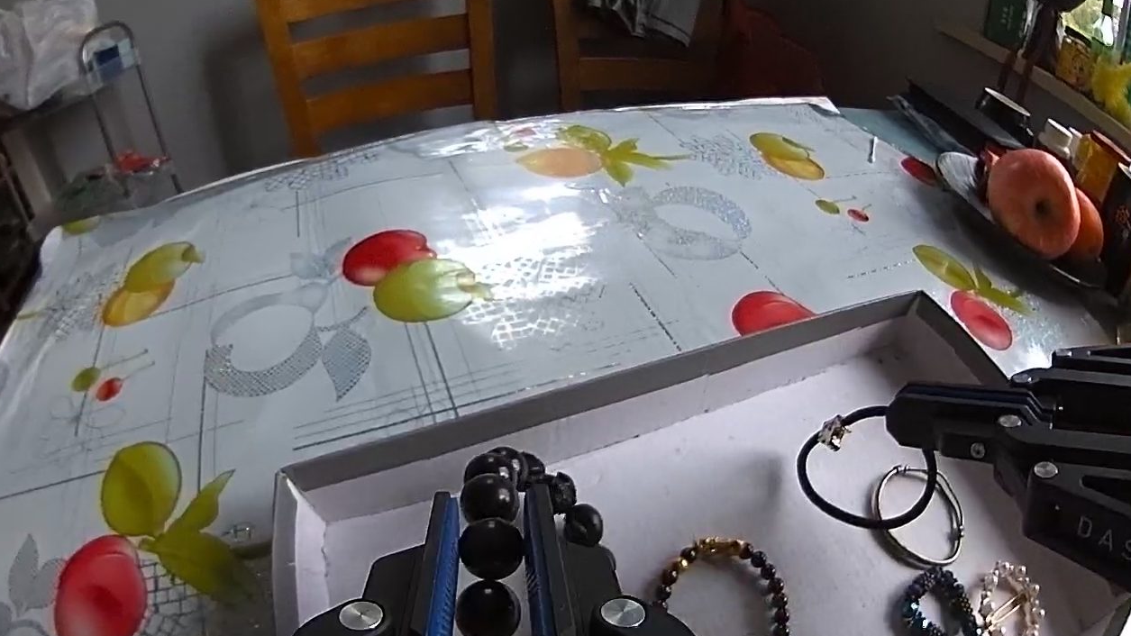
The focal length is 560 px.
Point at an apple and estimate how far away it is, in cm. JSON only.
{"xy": [386, 250], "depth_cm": 31.3}
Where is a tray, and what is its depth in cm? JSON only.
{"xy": [681, 446], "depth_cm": 20.7}
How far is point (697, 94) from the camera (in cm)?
101.6
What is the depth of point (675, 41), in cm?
91.7
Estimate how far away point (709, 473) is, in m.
0.20
